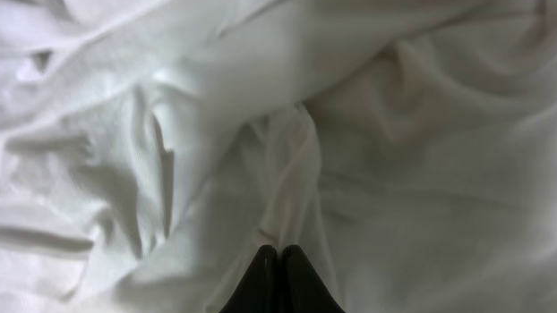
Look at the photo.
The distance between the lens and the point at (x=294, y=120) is 110 mm.
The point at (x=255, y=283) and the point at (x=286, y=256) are 22 mm apart.
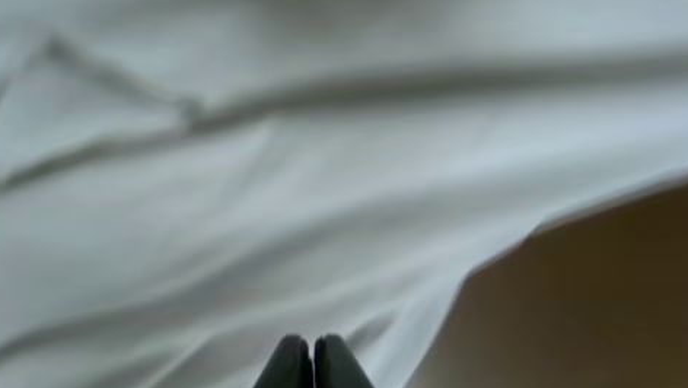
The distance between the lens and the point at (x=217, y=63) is 256 mm.
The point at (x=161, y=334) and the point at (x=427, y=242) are 167 mm apart.
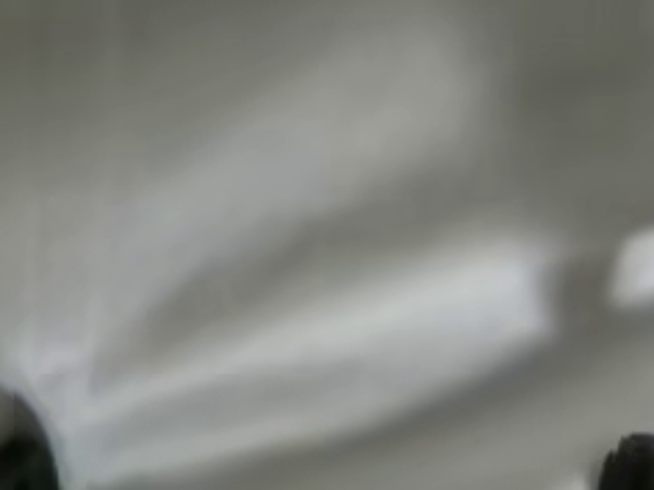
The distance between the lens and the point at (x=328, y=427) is 104 mm.
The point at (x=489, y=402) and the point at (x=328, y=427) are 19 mm apart.
